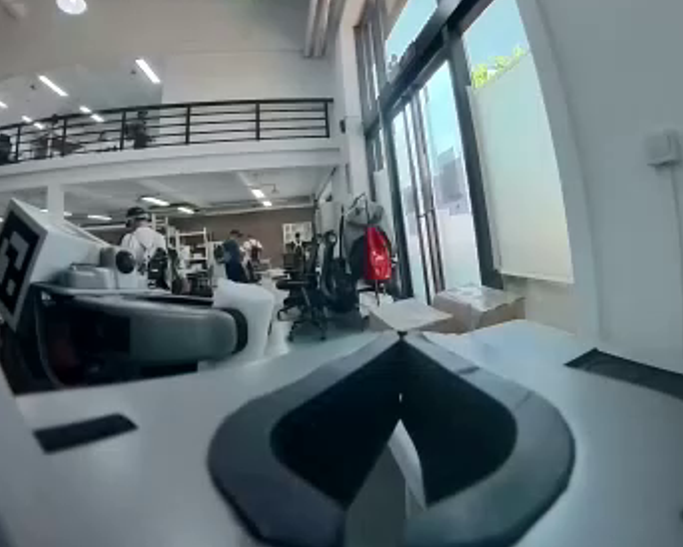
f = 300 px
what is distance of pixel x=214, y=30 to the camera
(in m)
4.176
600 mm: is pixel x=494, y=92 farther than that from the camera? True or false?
true
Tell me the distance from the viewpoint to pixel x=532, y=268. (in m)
1.532
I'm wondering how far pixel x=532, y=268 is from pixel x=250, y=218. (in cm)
541.1
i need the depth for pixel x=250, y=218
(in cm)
597.9
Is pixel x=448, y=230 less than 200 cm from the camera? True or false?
false
